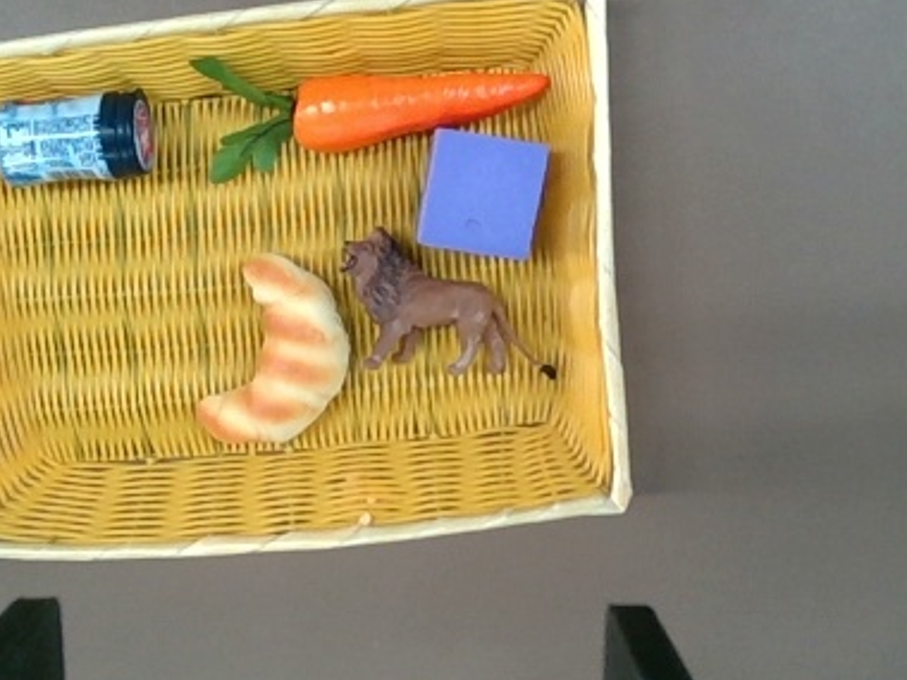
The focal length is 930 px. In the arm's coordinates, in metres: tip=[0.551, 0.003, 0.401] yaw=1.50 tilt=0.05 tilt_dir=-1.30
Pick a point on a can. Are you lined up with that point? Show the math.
Can: pixel (89, 137)
Spot straight below the gripper: (406, 311)
Offset right in the picture: about -0.168 m
Offset up in the picture: about 0.099 m
Picture right, in the arm's axes = (cos(yaw), sin(yaw)) = (cos(1.50), sin(1.50)) = (0.071, 0.997)
Picture up, in the arm's axes = (-sin(yaw), cos(yaw)) = (-0.997, 0.071)
Move = offset right * picture right + offset up * picture up = -0.168 * (0.071, 0.997) + 0.099 * (-0.997, 0.071) = (-0.111, -0.160) m
New position = tip + move = (0.551, 0.003) + (-0.111, -0.160) = (0.440, -0.157) m
Distance to move = sqrt((-0.111)^2 + (-0.160)^2) = 0.195 m
Lined up (within 0.02 m)? 0.195 >= 0.02, so no
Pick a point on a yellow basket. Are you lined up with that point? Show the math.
Yellow basket: pixel (77, 308)
Spot straight below the gripper: (406, 311)
Offset right in the picture: about -0.202 m
Offset up in the picture: about -0.001 m
Picture right, in the arm's axes = (cos(yaw), sin(yaw)) = (cos(1.50), sin(1.50)) = (0.071, 0.997)
Picture up, in the arm's axes = (-sin(yaw), cos(yaw)) = (-0.997, 0.071)
Move = offset right * picture right + offset up * picture up = -0.202 * (0.071, 0.997) + (-0.001) * (-0.997, 0.071) = (-0.013, -0.201) m
New position = tip + move = (0.551, 0.003) + (-0.013, -0.201) = (0.538, -0.198) m
Distance to move = sqrt((-0.013)^2 + (-0.201)^2) = 0.201 m
Lined up (within 0.02 m)? 0.201 >= 0.02, so no
